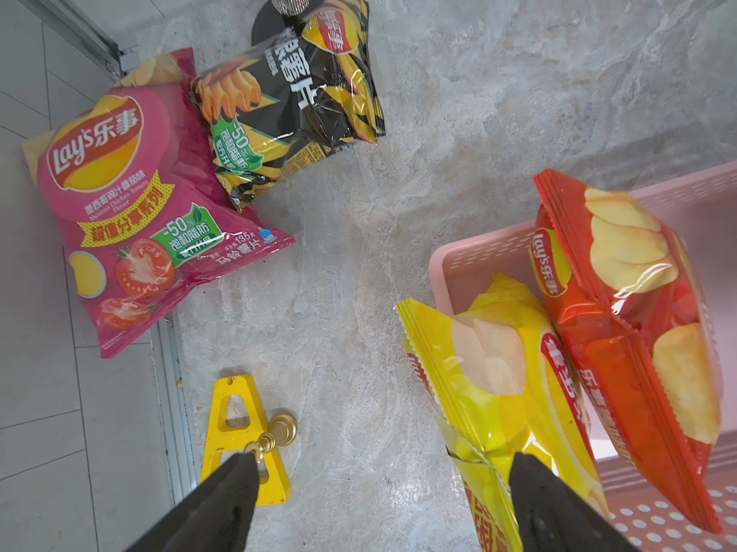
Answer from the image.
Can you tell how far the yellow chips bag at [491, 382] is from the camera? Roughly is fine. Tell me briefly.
Approximately 14 centimetres.
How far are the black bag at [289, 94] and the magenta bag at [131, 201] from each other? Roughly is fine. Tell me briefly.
They're about 17 centimetres apart.
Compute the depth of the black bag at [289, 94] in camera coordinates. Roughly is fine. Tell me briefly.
Around 29 centimetres.
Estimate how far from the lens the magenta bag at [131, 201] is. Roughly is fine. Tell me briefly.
Estimated at 29 centimetres.
